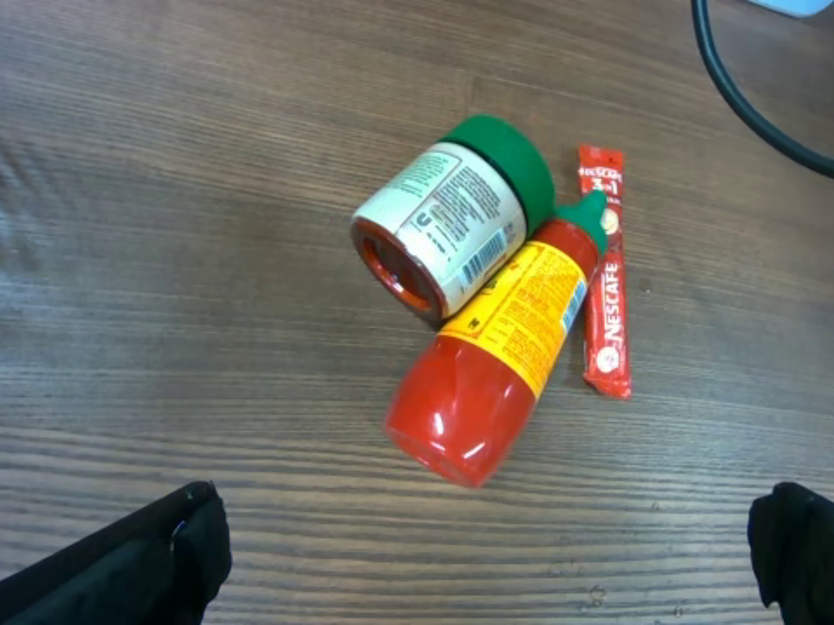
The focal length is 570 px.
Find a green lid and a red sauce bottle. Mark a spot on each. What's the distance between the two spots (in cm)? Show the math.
Green lid: pixel (483, 132), depth ≈ 26.4 cm
Red sauce bottle: pixel (475, 381), depth ≈ 24.6 cm
Gap in the image plane ≈ 11.4 cm
Depth gap = 26.4 − 24.6 = 1.8 cm
Total distance = √(gap in the image plane² + depth gap²) = √(11.4² + 1.8²) = 11.5 cm
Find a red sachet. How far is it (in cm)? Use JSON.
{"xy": [607, 374], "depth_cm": 32.3}
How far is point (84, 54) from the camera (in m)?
0.27
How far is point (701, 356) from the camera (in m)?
0.36
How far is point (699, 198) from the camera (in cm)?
38.2
